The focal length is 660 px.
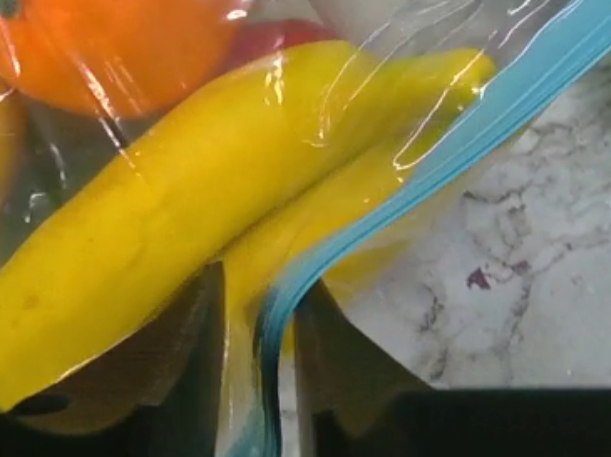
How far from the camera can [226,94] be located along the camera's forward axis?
139 mm

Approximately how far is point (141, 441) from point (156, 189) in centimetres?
7.9

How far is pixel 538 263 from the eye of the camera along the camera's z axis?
26.1cm

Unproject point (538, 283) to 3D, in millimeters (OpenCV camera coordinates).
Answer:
(91, 21, 260)

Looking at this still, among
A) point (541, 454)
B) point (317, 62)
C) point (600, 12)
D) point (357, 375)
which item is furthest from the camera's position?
point (317, 62)

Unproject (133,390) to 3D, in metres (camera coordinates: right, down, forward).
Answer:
(-0.021, 0.020, 0.079)

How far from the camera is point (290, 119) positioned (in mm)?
137

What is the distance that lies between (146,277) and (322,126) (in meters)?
0.048

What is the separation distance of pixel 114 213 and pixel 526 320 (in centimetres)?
18.2

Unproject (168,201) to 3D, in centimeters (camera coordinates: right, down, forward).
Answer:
(-2.8, -0.6, 13.3)

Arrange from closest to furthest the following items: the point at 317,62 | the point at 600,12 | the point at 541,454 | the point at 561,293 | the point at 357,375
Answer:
the point at 541,454 → the point at 357,375 → the point at 600,12 → the point at 317,62 → the point at 561,293

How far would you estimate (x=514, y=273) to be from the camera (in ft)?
0.858

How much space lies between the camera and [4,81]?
0.505 ft

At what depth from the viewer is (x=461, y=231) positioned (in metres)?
0.266

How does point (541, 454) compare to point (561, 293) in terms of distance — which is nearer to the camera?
point (541, 454)

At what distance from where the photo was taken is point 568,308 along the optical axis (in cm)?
25.8

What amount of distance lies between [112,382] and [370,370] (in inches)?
1.31

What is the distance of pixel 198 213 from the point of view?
0.134m

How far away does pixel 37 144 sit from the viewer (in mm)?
160

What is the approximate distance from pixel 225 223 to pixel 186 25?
1.87 inches

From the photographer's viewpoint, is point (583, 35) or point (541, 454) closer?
point (541, 454)

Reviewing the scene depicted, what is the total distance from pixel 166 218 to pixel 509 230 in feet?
0.558

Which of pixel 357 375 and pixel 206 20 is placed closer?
pixel 357 375
